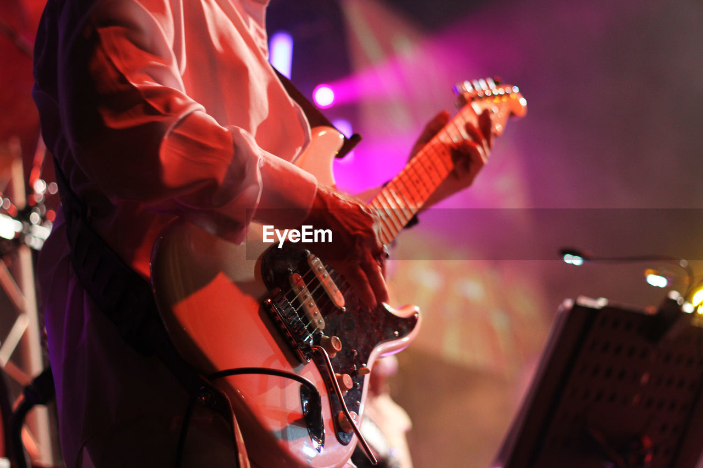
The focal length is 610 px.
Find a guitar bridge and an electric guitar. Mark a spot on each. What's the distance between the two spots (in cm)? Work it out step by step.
Guitar bridge: at (290, 325), depth ≈ 73.7 cm
Electric guitar: at (301, 307), depth ≈ 76.6 cm
Offset across the image ≈ 2.2 cm
Depth offset = 76.6 − 73.7 = 2.9 cm
Total distance = √(offset across the image² + depth offset²) = √(2.2² + 2.9²) = 3.6 cm
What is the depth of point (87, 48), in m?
0.627
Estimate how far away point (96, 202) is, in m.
0.731
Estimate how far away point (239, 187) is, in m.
0.649
